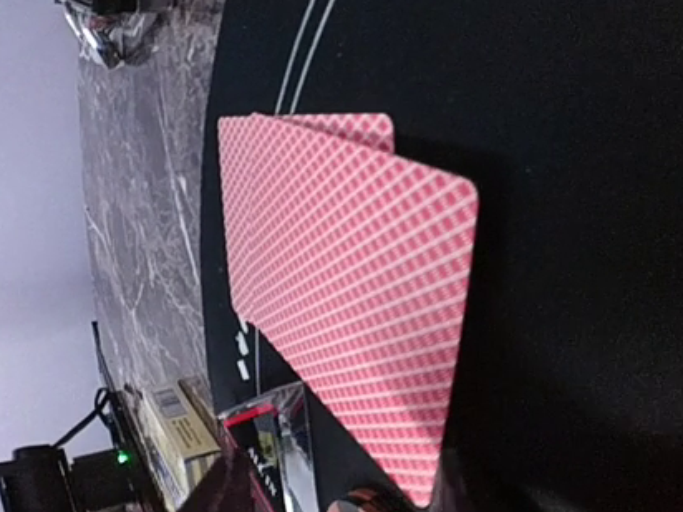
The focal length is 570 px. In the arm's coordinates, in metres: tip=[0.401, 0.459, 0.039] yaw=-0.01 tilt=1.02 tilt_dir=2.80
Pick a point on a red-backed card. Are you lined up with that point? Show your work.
Red-backed card: at (350, 237)
Where the gripper would land if lowered straight down: (412, 452)
Offset right in the image ≈ -0.022 m
Offset up in the image ≈ 0.039 m
Image right, in the arm's axes = (cos(yaw), sin(yaw)) = (cos(-0.01), sin(-0.01)) = (1.000, -0.010)
Image up, in the arm's axes = (-sin(yaw), cos(yaw)) = (0.010, 1.000)
Move = offset right * image right + offset up * image up = -0.022 * (1.000, -0.010) + 0.039 * (0.010, 1.000) = (-0.022, 0.039) m
Goal = tip + move = (0.401, 0.459) + (-0.022, 0.039) = (0.379, 0.498) m
Length of the move = sqrt((-0.022)^2 + 0.039^2) = 0.045 m
Lined up (within 0.02 m)? 0.045 >= 0.02, so no
